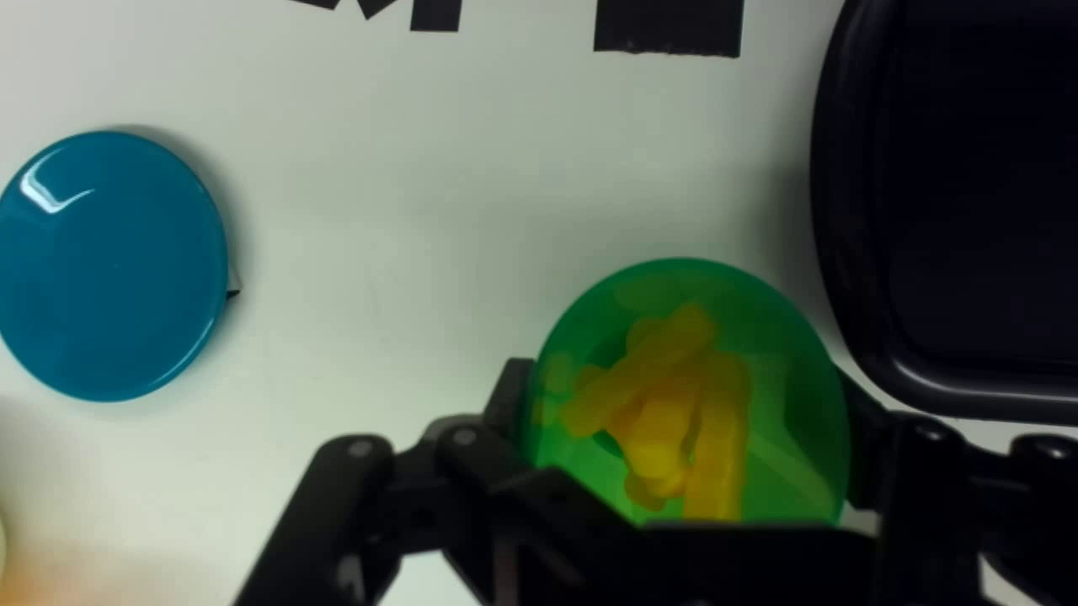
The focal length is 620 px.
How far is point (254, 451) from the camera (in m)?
0.230
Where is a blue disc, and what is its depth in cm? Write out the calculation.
Position in the image: (109, 268)
Opposite edges: (120, 131), (120, 401)
Size in the image = 401 - 131 = 270 px
True size ≈ 9.8 cm
Distance = focal length × true size / size in the image = 620 × 9.8 / 270 = 22.5 cm
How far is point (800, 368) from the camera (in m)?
0.147
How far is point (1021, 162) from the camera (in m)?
0.200
